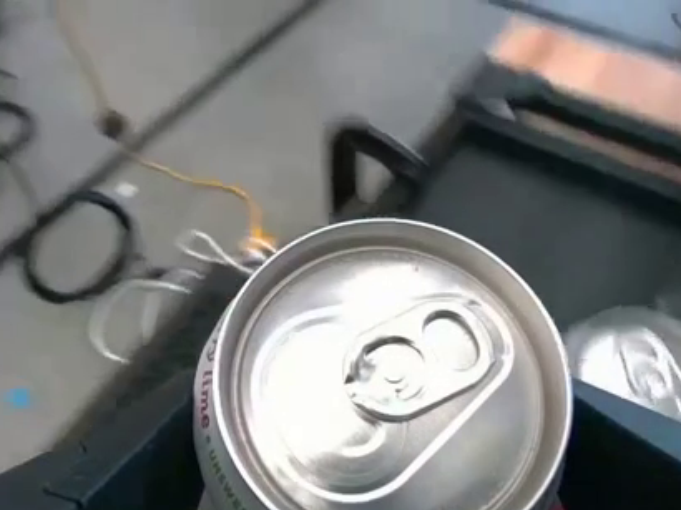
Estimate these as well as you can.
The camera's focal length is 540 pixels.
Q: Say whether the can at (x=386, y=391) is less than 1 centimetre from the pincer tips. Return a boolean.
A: false
